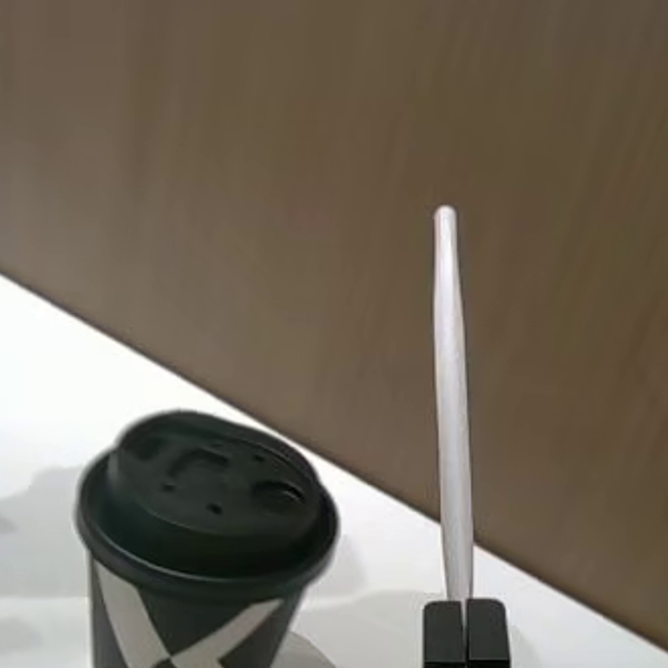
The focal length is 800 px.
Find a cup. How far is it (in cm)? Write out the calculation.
Pixel: (208, 571)
Endpoints: (75, 515), (288, 629)
Span in the image = √((288 - 75)² + (629 - 515)²) = 242 px
Actual span ≈ 7.9 cm
Distance from the camera = focal length · actual span / span in the image = 800 · 7.9 / 242 = 26.1 cm
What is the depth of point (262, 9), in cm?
42.3
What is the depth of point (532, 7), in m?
0.364
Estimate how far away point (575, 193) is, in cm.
38.4
